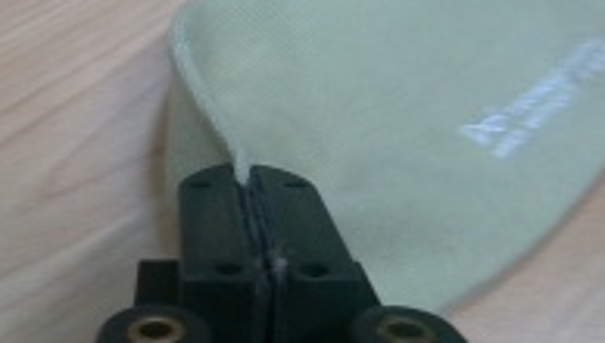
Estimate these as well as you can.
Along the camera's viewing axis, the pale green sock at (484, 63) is 14.7 cm out.
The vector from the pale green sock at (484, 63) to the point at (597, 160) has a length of 3.0 cm.
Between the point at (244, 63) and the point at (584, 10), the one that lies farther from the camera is the point at (584, 10).
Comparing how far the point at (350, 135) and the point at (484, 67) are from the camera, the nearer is the point at (350, 135).
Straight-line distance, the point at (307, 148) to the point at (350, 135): 0.9 cm.
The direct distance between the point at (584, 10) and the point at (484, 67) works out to 3.7 cm.
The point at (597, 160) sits 15.0 cm from the camera.
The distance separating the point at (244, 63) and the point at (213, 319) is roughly 6.3 cm.
